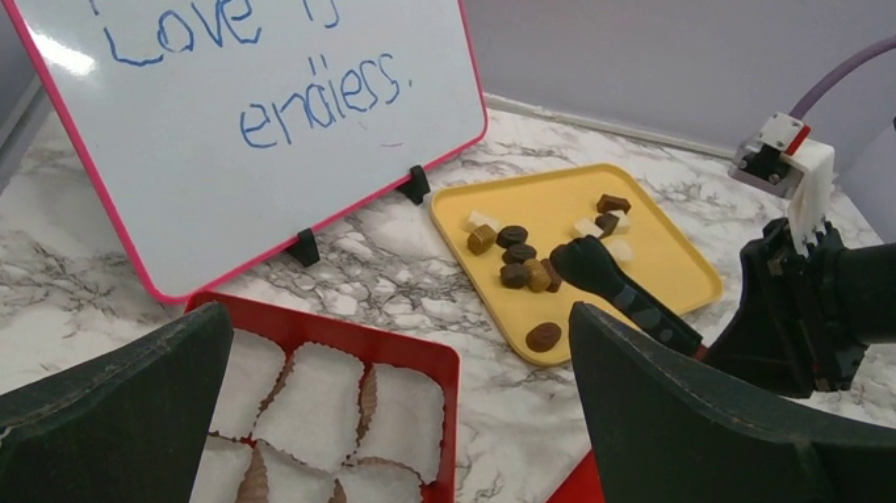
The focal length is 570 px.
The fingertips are 11.5 in off the work surface.
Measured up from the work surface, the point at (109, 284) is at 0.0 in.
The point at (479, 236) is 0.8 in above the work surface.
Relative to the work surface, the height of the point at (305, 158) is 2.8 in.
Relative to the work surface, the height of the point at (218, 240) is 1.8 in.
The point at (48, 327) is 0.0 in above the work surface.
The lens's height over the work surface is 16.2 in.
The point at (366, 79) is 4.2 in above the work surface.
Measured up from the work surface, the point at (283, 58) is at 5.3 in.
